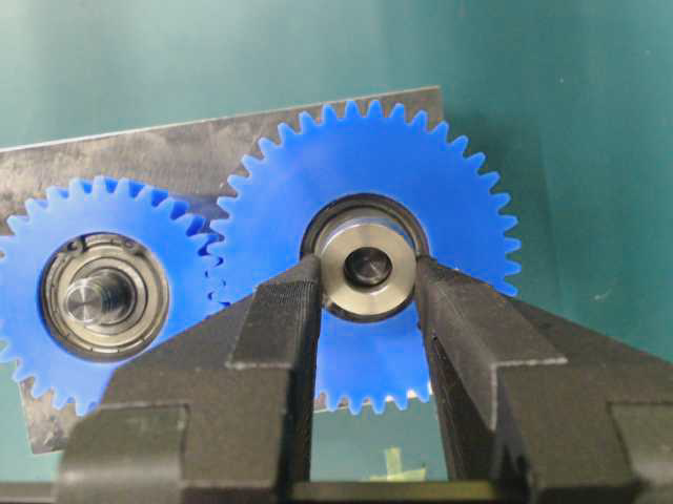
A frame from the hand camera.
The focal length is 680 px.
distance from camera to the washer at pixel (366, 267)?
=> 17.4 cm
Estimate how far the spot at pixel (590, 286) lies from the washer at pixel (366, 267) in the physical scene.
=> 11.4 cm
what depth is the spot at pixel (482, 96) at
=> 24.4 cm
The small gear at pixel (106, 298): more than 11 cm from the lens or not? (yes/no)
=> Yes
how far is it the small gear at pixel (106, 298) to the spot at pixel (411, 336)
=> 7.9 cm
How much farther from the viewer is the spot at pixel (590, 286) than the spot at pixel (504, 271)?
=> 6.3 cm
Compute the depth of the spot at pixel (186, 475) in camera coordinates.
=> 6.9 cm
